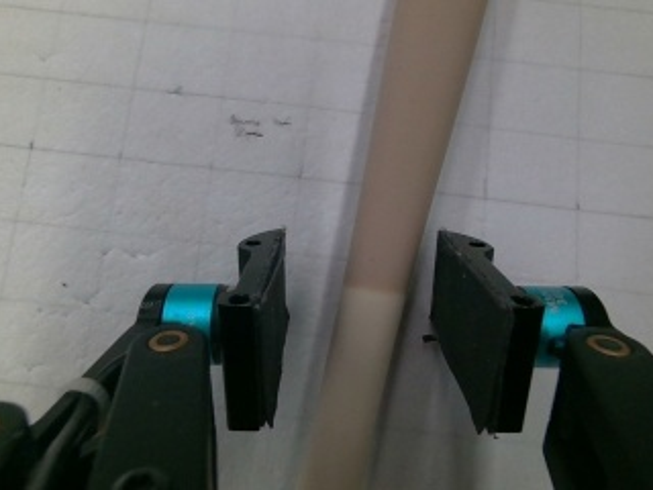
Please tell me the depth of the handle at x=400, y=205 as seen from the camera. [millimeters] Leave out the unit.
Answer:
96
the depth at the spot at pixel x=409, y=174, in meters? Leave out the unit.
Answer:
0.097
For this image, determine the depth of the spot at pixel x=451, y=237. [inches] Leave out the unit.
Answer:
3.5
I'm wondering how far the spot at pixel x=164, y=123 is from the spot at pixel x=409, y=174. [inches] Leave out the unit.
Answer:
2.6
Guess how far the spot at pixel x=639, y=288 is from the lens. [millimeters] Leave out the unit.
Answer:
113
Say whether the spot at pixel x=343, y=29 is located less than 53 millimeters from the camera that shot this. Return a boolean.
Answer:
False
